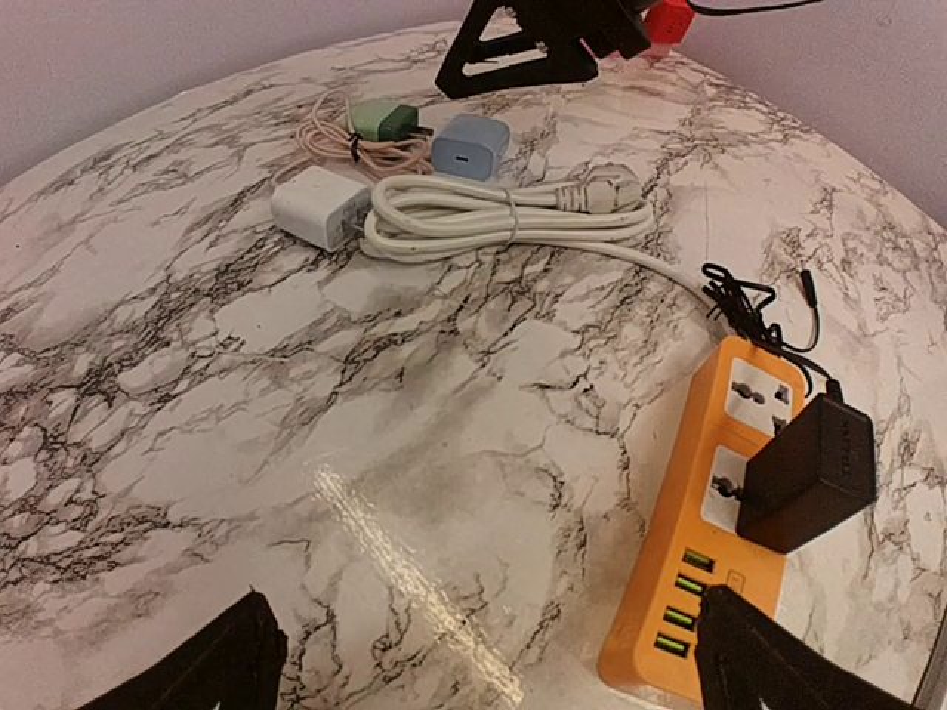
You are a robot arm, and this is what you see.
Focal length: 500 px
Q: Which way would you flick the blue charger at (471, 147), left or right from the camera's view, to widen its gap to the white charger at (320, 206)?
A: Right
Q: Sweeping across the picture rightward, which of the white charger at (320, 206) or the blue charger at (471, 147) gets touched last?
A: The blue charger
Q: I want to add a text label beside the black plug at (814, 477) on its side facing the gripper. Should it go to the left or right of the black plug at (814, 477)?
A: Left
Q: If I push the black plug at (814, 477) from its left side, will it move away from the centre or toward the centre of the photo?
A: Away from the centre
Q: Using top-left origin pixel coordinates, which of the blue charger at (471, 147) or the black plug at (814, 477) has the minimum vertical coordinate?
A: The blue charger
